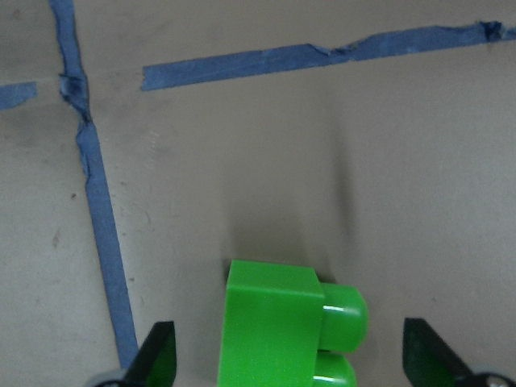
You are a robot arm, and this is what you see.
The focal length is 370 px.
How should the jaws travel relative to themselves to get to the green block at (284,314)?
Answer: Left 0.2 centimeters; up 1.4 centimeters; back 1.6 centimeters
